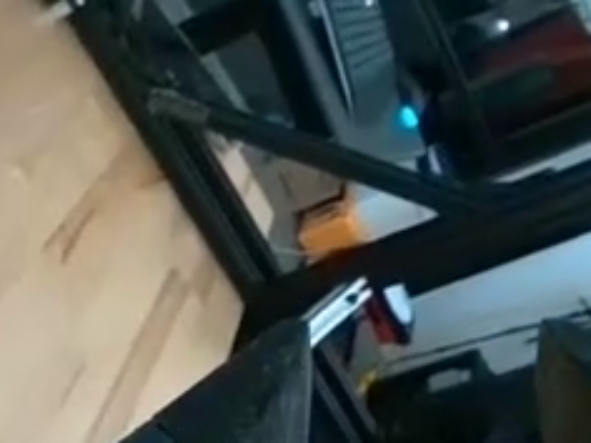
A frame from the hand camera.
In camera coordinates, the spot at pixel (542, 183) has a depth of 66.3 centimetres.
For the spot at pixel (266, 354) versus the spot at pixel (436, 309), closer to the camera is the spot at pixel (266, 354).
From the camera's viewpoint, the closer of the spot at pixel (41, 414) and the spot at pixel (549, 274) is the spot at pixel (41, 414).
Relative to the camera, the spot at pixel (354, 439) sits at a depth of 82.7 centimetres.
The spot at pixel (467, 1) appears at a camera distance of 374.5 centimetres.
